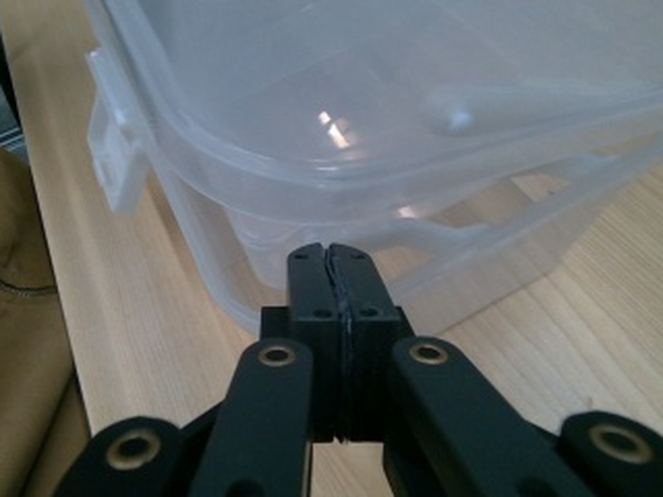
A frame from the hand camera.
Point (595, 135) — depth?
Approx. 14.3 cm.
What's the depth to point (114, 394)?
Approx. 22.8 cm.
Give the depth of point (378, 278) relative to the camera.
Approx. 9.4 cm.
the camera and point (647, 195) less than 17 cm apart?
Nope.
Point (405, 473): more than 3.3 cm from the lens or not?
Yep.
